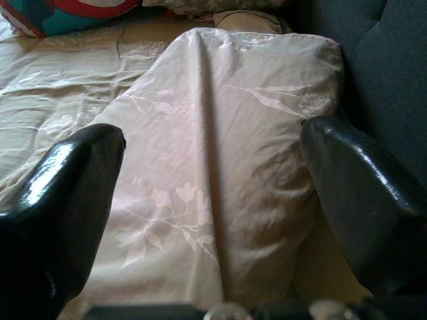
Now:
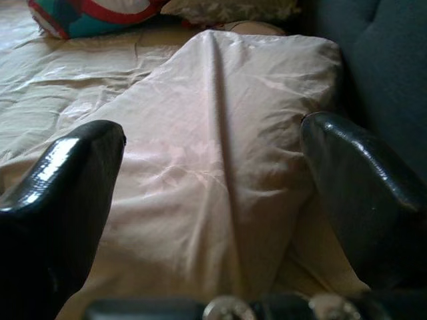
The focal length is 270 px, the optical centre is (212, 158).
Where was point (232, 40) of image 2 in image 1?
[221, 41]
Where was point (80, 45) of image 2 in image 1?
[57, 44]
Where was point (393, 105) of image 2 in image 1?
[402, 122]
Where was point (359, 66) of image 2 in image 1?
[363, 70]
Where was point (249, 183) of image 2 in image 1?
[243, 242]
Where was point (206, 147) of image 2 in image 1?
[194, 191]
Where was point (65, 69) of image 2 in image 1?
[42, 75]
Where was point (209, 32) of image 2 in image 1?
[195, 31]
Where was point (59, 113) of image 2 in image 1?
[37, 128]
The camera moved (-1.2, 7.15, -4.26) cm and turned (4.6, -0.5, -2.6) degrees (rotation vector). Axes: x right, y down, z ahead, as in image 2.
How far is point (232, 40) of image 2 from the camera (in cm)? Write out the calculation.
Match in image 1: (221, 41)
Lens distortion: small
With the camera's turn undone = (221, 41) rotated by (-4.6, 0.5, 2.6) degrees = (228, 66)
Disparity in y = 66 - 40 = 26 px
Pixels from centre = 66 - 158 = -92 px
Depth = (focal length · move down - pixels from centre · move ahead) / disparity = (270 · 7.15 - (-92) · (-4.26)) / 26 = (1930.5 - 391.92) / 26 = 1538.58 / 26 = 59.2 cm
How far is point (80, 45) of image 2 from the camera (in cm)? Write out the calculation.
Match in image 1: (57, 44)
Lens distortion: small
With the camera's turn undone = (57, 44) rotated by (-4.6, 0.5, 2.6) degrees = (69, 63)
Disparity in y = 63 - 45 = 18 px
Pixels from centre = 63 - 158 = -95 px
Depth = (focal length · move down - pixels from centre · move ahead) / disparity = (270 · 7.15 - (-95) · (-4.26)) / 18 = (1930.5 - 404.7) / 18 = 1525.8 / 18 = 84.8 cm
